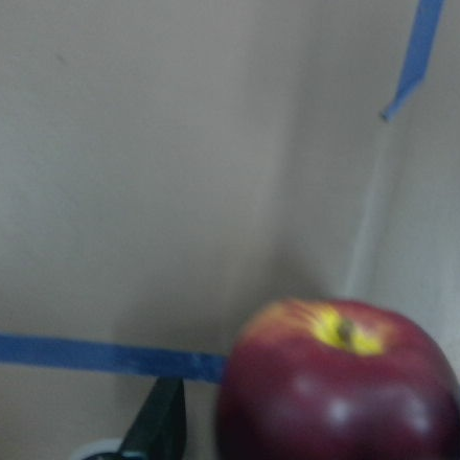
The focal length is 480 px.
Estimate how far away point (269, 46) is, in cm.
16.3
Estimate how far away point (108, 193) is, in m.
0.155
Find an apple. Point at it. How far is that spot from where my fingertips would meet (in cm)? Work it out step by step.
Where the fingertips would meet: pixel (328, 384), depth: about 16.0 cm
Apple: pixel (336, 378), depth: about 14.5 cm
Forward = object depth - fingertip depth = 14.5 - 16.0 = -1.5 cm
Right of the fingertips: about 0.1 cm
Down from the fingertips: about -0.7 cm
Distance = sqrt(forward^2 + right^2 + down^2) = sqrt((-1.5)^2 + 0.1^2 + (-0.7)^2) = 1.7 cm
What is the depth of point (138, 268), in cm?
16.1
